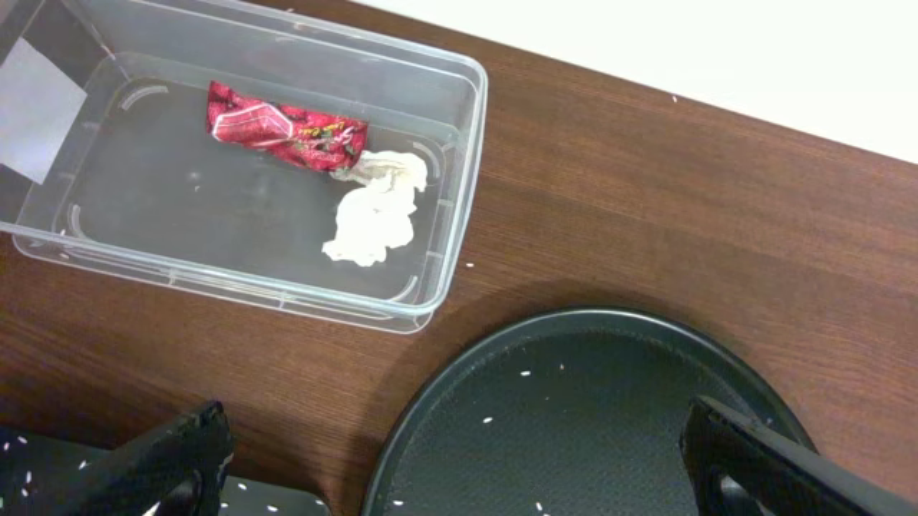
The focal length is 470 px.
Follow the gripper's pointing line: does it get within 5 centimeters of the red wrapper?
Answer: nope
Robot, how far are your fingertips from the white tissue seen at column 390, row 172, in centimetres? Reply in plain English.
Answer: Distance from the claw tips to the white tissue is estimated at 30.0 centimeters.
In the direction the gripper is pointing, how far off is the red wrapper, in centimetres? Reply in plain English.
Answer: The axial distance from the jaws to the red wrapper is 31.4 centimeters.
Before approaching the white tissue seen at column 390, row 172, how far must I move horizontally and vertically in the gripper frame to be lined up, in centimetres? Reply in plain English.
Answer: Aligning the claw with the white tissue seen at column 390, row 172 in the end effector's frame takes 5.6 centimeters left and 3.0 centimeters down.
